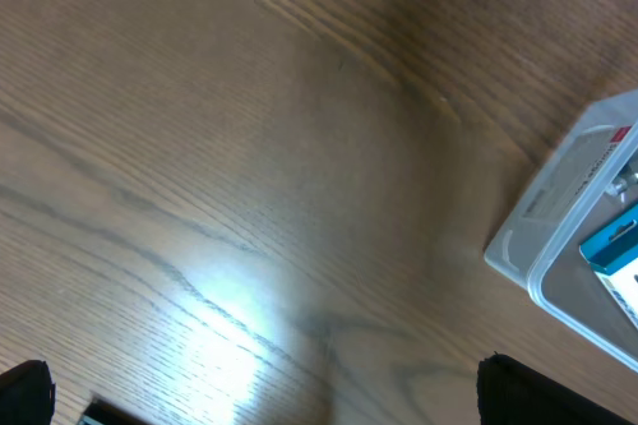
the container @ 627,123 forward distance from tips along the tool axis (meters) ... 0.207
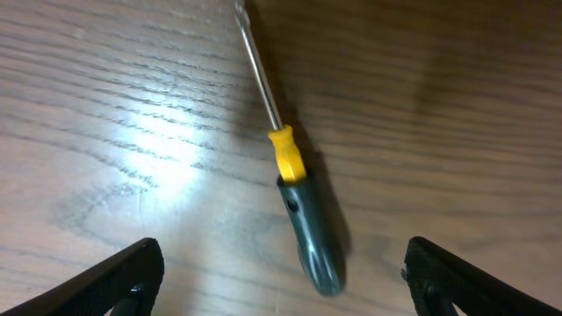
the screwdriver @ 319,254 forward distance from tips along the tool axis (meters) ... 0.036
